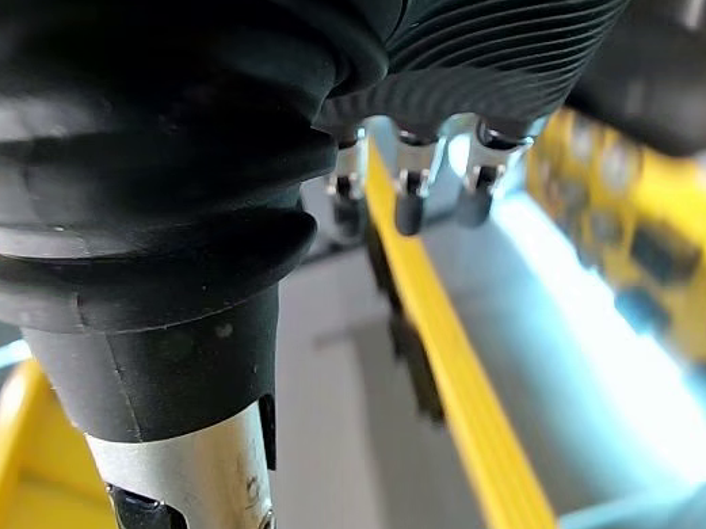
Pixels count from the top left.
Estimate how far from the lens the point at 591,48 is.

79 mm

How far into the scene is the point at 264,292, counting from the camera?

70 mm

quick q: the point at 239,413 under 100 mm from the cam? Reply YES or NO.

YES

